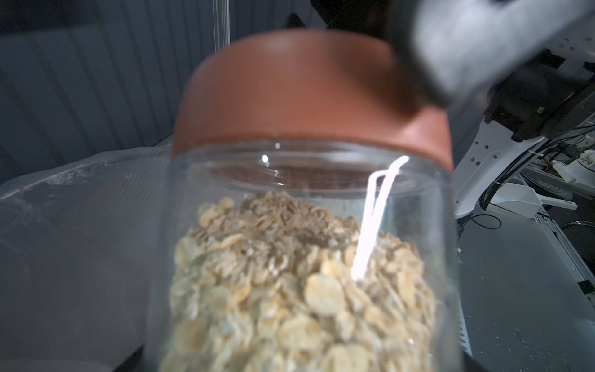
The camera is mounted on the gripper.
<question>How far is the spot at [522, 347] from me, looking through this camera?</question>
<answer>Maybe 0.433 meters.</answer>
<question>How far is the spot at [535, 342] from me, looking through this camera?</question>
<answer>Maybe 0.445 meters.</answer>
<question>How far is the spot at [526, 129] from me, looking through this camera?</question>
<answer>Maybe 0.278 meters.</answer>
